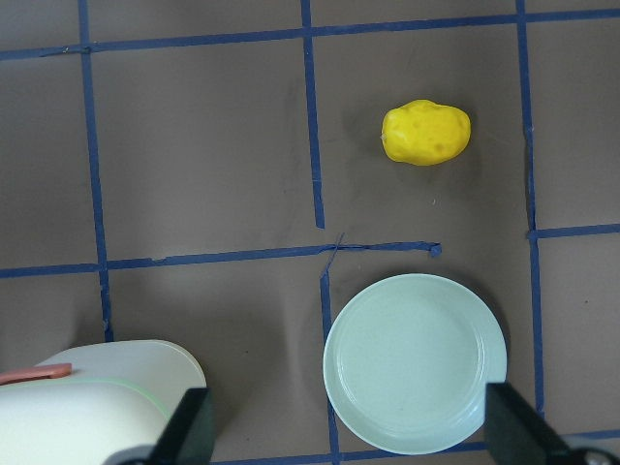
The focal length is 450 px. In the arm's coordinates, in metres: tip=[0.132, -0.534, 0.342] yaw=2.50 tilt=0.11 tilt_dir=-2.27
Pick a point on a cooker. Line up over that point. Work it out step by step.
Cooker: at (97, 396)
Spot straight below the gripper: (322, 288)
Offset right in the image ≈ -0.174 m
Offset up in the image ≈ -0.059 m
Image right, in the arm's axes = (cos(yaw), sin(yaw)) = (cos(2.50), sin(2.50)) = (-0.801, 0.598)
Image up, in the arm's axes = (-sin(yaw), cos(yaw)) = (-0.598, -0.801)
Move = offset right * image right + offset up * image up = -0.174 * (-0.801, 0.598) + (-0.059) * (-0.598, -0.801) = (0.175, -0.057) m
Target = tip + move = (0.132, -0.534) + (0.175, -0.057) = (0.307, -0.591) m
Distance to move = sqrt(0.175^2 + (-0.057)^2) = 0.184 m
Lined up to begin with (within 0.02 m)? 0.184 >= 0.02, so no
